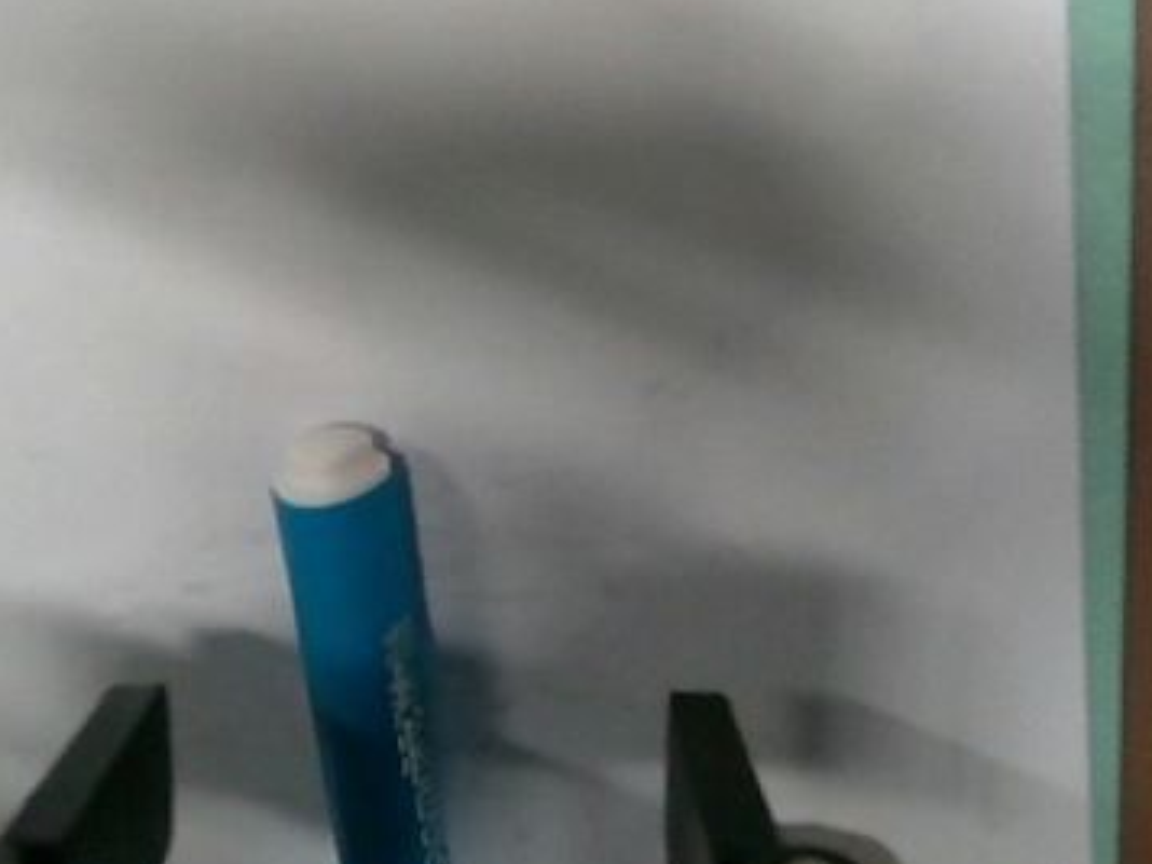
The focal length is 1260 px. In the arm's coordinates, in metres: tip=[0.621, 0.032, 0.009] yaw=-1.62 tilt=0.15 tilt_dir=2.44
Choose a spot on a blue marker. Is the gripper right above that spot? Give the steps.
Blue marker: at (373, 713)
Going straight down, the gripper lands at: (427, 750)
Offset right in the picture ≈ -0.006 m
Offset up in the picture ≈ 0.007 m
Picture right, in the arm's axes = (cos(yaw), sin(yaw)) = (cos(-1.62), sin(-1.62)) = (-0.049, -0.999)
Picture up, in the arm's axes = (-sin(yaw), cos(yaw)) = (0.999, -0.049)
Move = offset right * picture right + offset up * picture up = -0.006 * (-0.049, -0.999) + 0.007 * (0.999, -0.049) = (0.007, 0.006) m
Goal = tip + move = (0.621, 0.032) + (0.007, 0.006) = (0.628, 0.038) m
Distance to move = sqrt(0.007^2 + 0.006^2) = 0.009 m
Lined up (within 0.02 m)? 0.009 < 0.02, so yes
